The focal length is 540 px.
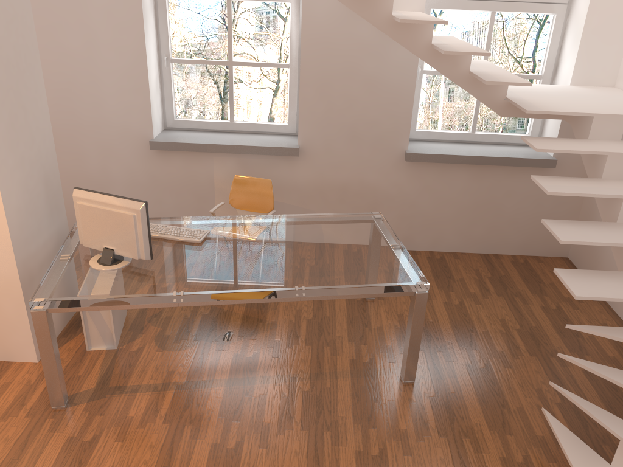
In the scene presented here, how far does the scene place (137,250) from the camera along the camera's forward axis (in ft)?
10.5

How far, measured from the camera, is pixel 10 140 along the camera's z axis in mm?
3126

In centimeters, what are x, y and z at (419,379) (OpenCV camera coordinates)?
(71, 96, 356)

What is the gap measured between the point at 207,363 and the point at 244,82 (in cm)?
413

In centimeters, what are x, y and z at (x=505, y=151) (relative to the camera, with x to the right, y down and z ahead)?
(178, -75, 494)

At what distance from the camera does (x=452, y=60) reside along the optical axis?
3880mm

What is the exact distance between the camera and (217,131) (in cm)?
518

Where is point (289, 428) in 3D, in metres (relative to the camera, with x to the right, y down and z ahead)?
(-0.13, 1.13, 3.12)

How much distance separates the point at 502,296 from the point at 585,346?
78 centimetres

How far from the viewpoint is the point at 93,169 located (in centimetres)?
501

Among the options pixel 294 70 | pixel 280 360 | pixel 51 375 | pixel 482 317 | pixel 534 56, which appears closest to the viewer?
pixel 51 375

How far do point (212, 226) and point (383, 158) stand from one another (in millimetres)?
1839

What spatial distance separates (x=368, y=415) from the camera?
3.25 metres

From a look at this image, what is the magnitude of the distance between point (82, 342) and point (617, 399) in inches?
141

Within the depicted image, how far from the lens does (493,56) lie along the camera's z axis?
21.3ft

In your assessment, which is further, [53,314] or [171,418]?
[53,314]

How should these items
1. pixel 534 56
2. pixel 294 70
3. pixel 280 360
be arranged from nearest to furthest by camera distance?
pixel 280 360 < pixel 294 70 < pixel 534 56

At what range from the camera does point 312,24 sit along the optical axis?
4424 millimetres

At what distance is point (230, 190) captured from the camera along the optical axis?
5.06m

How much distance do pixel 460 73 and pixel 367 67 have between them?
3.01ft

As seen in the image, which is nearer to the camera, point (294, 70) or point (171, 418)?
point (171, 418)

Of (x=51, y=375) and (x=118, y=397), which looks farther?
(x=118, y=397)

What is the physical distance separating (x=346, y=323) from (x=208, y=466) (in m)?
1.58
